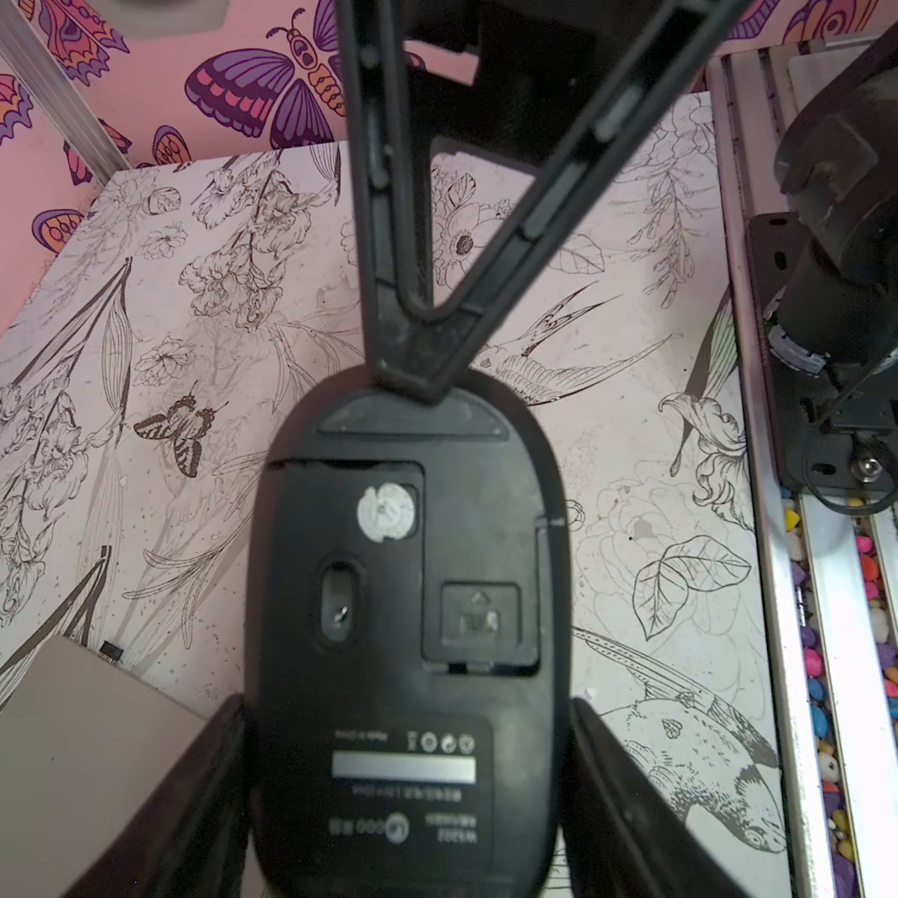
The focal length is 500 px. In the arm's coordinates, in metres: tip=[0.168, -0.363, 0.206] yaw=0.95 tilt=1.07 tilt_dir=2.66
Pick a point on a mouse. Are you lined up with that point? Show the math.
Mouse: pixel (405, 543)
Going straight down, the gripper lands at: (409, 725)
Gap right in the image ≈ 0.007 m
Gap up in the image ≈ 0.023 m
Image right, in the arm's axes = (cos(yaw), sin(yaw)) = (cos(0.95), sin(0.95)) = (0.582, 0.813)
Image up, in the arm's axes = (-sin(yaw), cos(yaw)) = (-0.813, 0.582)
Move = gap right * image right + gap up * image up = 0.007 * (0.582, 0.813) + 0.023 * (-0.813, 0.582) = (-0.015, 0.019) m
New position = tip + move = (0.168, -0.363) + (-0.015, 0.019) = (0.153, -0.344) m
Length of the move = sqrt((-0.015)^2 + 0.019^2) = 0.024 m
Lined up (within 0.02 m)? 0.024 >= 0.02, so no
